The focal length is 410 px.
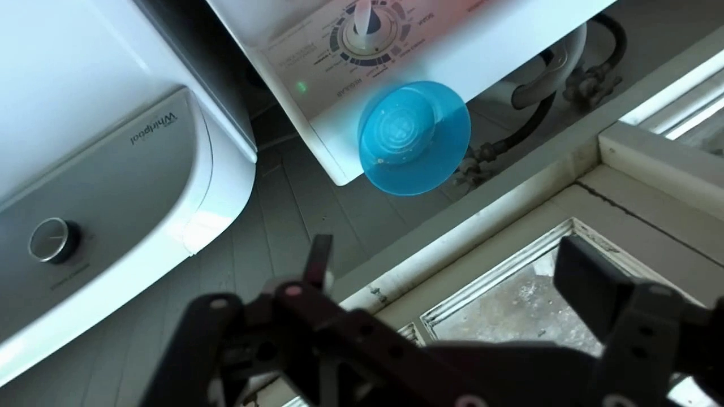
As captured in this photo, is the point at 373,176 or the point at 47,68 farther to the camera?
the point at 47,68

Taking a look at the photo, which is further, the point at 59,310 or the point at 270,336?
the point at 59,310

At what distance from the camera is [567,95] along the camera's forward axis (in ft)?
2.035

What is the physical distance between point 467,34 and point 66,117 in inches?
19.04

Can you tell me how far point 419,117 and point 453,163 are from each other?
0.062 meters

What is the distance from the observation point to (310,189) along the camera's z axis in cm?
83.6

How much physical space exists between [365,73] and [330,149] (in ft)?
0.315

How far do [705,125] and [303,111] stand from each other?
1.783ft

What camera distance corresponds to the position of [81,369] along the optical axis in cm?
79.6

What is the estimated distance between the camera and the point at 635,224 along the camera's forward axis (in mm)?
487

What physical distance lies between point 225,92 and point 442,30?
1.156 feet

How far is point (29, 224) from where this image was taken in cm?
50.2

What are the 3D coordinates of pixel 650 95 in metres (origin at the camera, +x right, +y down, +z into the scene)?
(0.376, -0.145, 0.548)

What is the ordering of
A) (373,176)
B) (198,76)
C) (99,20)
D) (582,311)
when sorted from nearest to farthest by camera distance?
1. (582,311)
2. (373,176)
3. (99,20)
4. (198,76)

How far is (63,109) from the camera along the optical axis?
50.4cm

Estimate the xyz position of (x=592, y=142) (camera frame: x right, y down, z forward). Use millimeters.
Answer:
(301, -83, 550)

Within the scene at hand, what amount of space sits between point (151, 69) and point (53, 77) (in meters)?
0.106

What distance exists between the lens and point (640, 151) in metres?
0.496

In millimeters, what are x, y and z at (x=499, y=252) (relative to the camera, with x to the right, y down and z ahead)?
(179, 63, 557)

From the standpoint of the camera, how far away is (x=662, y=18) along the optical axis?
0.641m

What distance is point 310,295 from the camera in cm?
11.3

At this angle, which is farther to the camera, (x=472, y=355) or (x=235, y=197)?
(x=235, y=197)

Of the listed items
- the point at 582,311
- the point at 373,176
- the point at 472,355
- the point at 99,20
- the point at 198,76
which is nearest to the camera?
the point at 472,355
